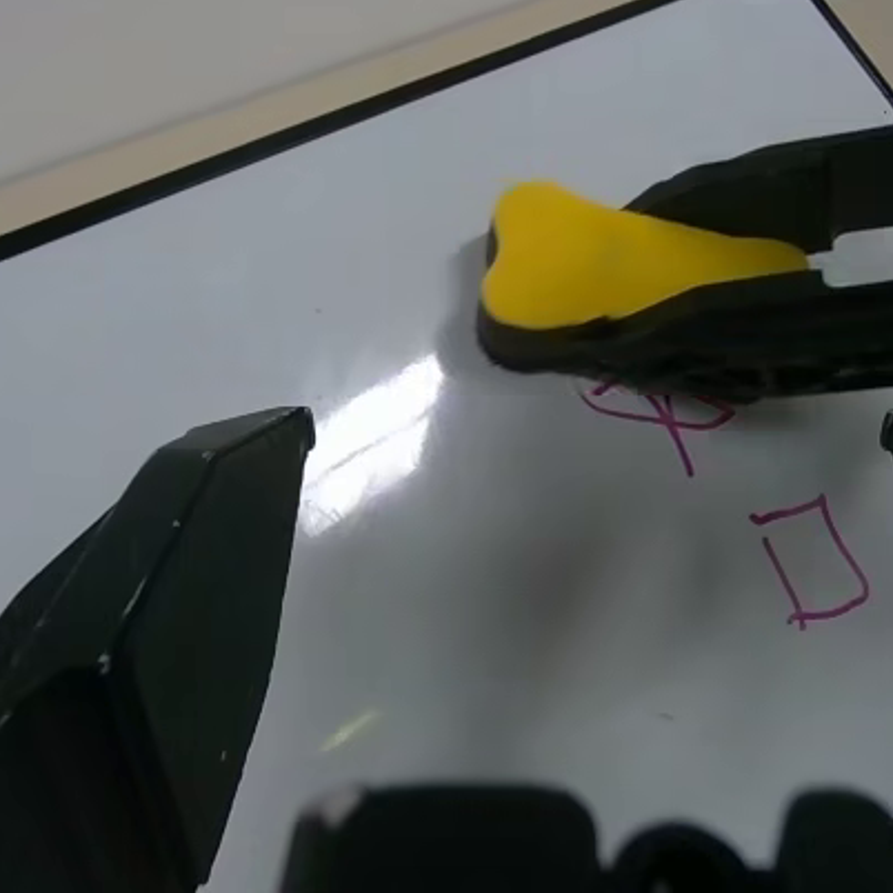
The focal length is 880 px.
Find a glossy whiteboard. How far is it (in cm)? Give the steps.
Pixel: (651, 605)
Edges: (305, 145), (557, 783)
Size in the image = sqrt((557 - 305)^2 + (783 - 145)^2) = 686 px
Real size ≈ 14.1 cm
Depth = focal length * real size / size in the image = 880 * 14.1 / 686 = 18.1 cm
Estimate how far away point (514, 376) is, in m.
0.184
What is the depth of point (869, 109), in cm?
25.7
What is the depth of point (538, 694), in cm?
16.1
